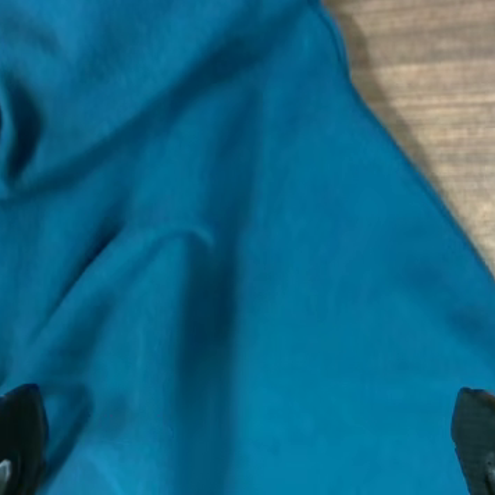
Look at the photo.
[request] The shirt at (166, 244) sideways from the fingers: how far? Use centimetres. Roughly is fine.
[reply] left: 4
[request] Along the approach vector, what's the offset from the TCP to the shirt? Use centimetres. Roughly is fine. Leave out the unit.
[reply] 12
